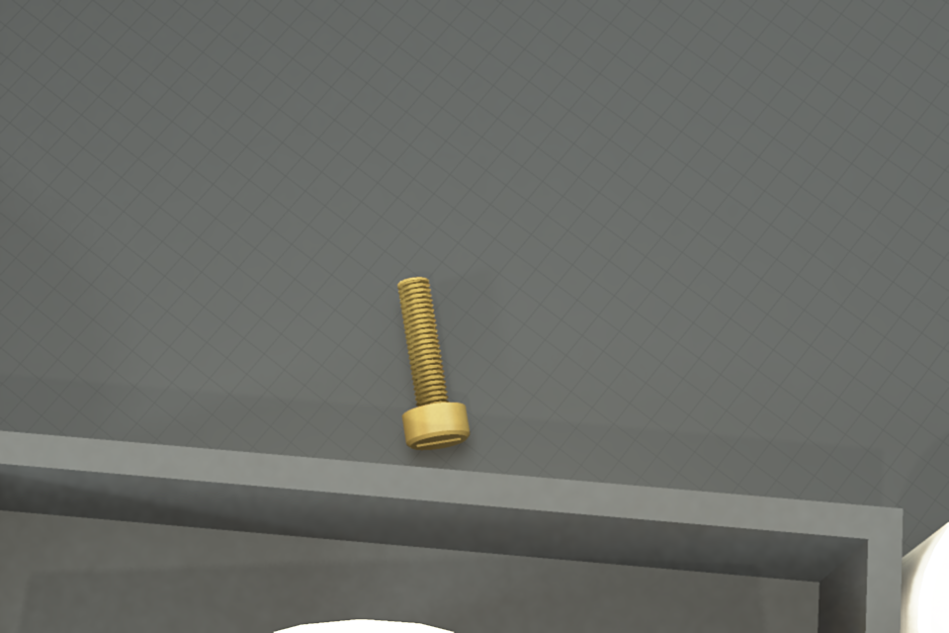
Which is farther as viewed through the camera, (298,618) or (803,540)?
(298,618)

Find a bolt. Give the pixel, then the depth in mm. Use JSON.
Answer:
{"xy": [427, 375], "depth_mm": 531}

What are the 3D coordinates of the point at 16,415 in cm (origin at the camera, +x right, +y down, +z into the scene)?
(-13.8, 3.0, 54.3)

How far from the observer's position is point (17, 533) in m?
0.530

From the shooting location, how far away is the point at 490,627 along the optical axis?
0.520 meters

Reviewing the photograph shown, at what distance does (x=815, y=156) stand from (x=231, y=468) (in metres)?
0.216

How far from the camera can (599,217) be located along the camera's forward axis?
56.0 cm

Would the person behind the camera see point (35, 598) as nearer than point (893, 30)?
Yes

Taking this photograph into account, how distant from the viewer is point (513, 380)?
545 mm

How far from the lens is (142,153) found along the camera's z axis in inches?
22.35

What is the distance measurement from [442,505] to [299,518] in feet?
0.181

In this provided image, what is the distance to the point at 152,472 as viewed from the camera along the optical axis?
18.16 inches

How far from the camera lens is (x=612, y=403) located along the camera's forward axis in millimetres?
542

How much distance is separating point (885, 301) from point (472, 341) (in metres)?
0.126

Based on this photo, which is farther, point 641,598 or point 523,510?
point 641,598

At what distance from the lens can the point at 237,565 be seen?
0.527 m

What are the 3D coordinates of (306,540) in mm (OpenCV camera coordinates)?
(-49, 65, 528)

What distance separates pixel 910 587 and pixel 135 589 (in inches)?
8.65
